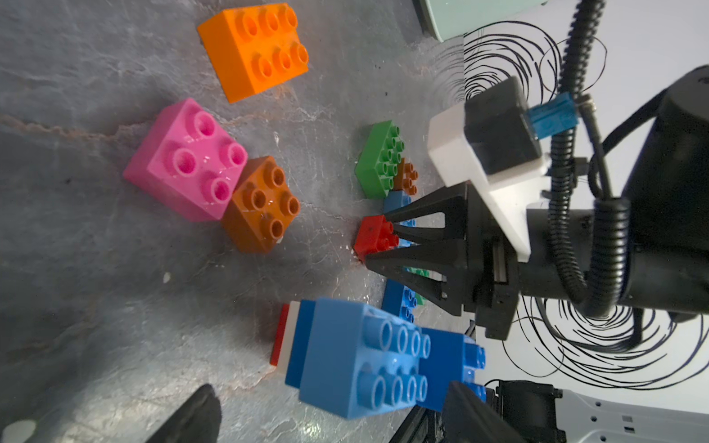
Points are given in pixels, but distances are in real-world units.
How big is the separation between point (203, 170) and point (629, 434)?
48.7 cm

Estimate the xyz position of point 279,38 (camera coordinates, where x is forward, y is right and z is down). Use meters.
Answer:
(0.148, -0.038, -0.086)

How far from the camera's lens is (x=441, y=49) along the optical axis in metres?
0.547

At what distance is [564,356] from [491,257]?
2.171ft

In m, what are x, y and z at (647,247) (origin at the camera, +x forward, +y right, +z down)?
(0.180, 0.159, 0.013)

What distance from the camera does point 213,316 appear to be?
131 mm

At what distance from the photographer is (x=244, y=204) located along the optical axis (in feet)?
0.410

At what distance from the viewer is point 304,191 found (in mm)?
193

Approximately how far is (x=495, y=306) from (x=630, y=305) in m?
0.079

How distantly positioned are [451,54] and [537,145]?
553 millimetres

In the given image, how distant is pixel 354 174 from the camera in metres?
0.253

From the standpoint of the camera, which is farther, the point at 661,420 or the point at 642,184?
the point at 661,420

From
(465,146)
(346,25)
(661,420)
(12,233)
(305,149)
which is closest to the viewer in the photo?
(12,233)

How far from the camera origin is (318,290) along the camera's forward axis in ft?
0.667

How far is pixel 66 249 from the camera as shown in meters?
0.086

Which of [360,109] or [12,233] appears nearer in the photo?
[12,233]

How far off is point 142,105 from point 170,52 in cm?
2.6

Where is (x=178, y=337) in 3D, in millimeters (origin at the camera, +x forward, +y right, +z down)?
(117, -72, 44)

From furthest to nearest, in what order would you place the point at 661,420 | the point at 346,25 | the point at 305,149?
the point at 661,420, the point at 346,25, the point at 305,149

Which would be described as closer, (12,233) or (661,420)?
(12,233)

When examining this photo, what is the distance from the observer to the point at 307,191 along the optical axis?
7.68 inches

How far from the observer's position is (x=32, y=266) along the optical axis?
7.9 centimetres

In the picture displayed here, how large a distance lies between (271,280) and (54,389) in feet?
0.306
